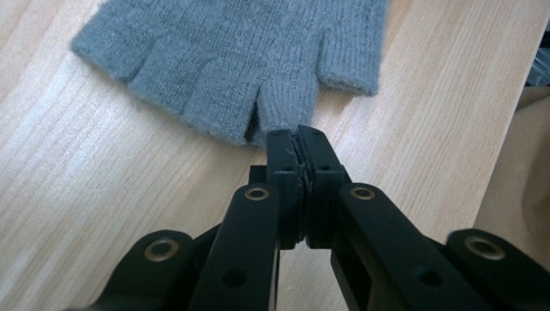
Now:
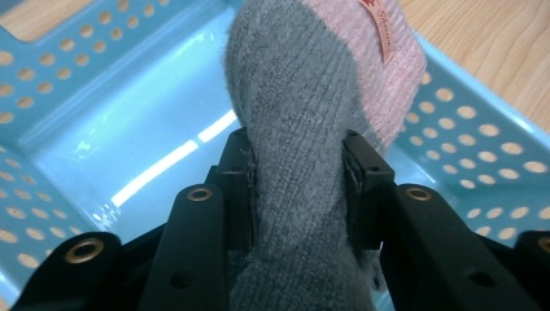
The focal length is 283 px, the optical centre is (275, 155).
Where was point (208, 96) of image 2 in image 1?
out of view
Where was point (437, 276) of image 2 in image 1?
on the gripper
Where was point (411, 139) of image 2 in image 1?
out of view
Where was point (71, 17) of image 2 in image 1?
out of view
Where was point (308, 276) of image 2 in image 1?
out of view
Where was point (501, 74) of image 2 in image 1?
out of view
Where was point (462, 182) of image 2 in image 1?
out of view
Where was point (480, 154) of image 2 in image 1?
out of view
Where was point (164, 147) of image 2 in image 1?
out of view
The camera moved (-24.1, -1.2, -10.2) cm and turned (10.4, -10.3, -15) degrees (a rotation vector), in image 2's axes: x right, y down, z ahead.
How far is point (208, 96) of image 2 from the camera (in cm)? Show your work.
Same point in image 1: out of view, so can't triangulate
Depth by eye ≈ 22.0 cm
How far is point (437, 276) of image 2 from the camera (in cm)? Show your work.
Same point in image 1: it moves with the camera, so can't triangulate
Depth by eye ≈ 5.2 cm
